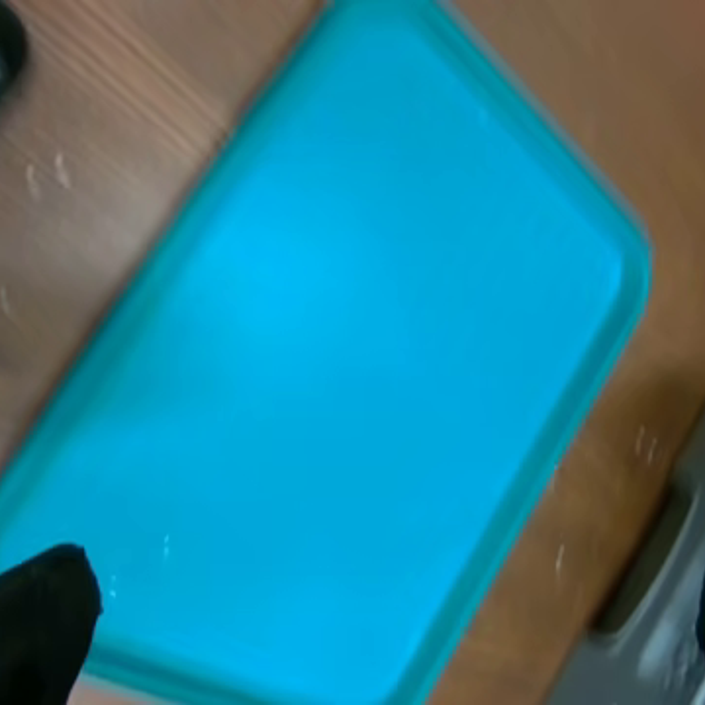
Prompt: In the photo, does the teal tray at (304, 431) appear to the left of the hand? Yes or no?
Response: Yes

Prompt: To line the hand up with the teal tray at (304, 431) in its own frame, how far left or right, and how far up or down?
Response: Left: 5.6 cm / down: 13.6 cm

